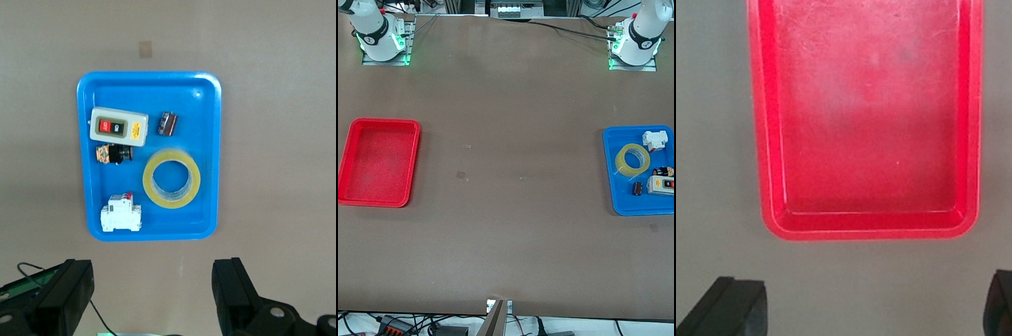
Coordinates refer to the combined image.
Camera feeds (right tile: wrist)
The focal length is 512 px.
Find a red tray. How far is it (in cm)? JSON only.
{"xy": [765, 136], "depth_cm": 60.1}
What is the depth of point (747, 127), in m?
0.625
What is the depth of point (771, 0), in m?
0.589
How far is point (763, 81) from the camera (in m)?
0.590
